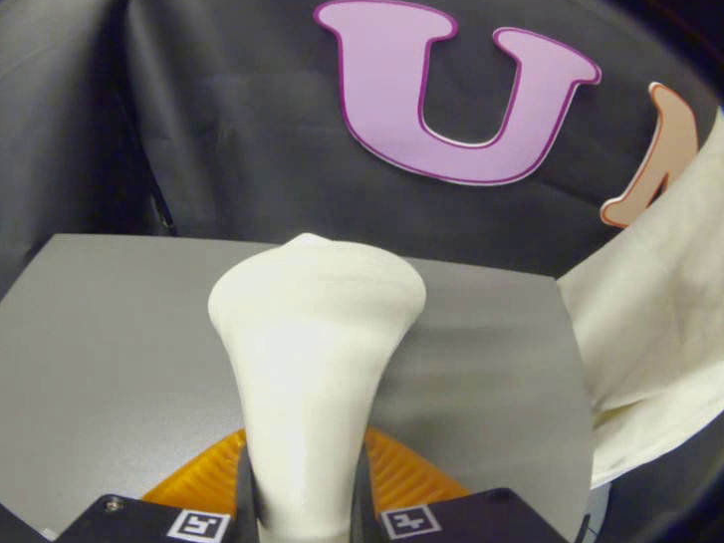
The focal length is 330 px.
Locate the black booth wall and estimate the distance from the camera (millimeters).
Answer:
[242, 130], 395 millimeters

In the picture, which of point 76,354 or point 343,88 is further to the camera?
point 343,88

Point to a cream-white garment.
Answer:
[670, 319]

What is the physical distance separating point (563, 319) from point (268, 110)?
1.418ft

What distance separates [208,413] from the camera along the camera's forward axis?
153 millimetres

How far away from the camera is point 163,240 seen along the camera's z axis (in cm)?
25.4

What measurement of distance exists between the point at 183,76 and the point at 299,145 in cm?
20.1

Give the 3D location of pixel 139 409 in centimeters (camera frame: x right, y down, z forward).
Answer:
(-13.1, 9.4, 14.6)

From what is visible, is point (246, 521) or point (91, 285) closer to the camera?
point (246, 521)

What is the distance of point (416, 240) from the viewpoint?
0.539m

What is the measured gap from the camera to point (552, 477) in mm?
140

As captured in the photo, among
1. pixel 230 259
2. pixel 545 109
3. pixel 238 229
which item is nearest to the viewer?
pixel 230 259

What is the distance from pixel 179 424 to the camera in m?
0.145

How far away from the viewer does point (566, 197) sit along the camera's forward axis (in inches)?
16.34

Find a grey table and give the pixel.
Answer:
(83, 349)

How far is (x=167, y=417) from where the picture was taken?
14.6 cm

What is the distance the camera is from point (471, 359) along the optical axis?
0.200 metres

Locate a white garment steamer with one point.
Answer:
(307, 369)

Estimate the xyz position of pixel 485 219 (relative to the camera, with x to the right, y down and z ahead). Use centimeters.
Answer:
(19.7, -9.6, 48.7)

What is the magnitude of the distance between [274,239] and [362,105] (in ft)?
0.922

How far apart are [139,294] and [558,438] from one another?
1.072 ft
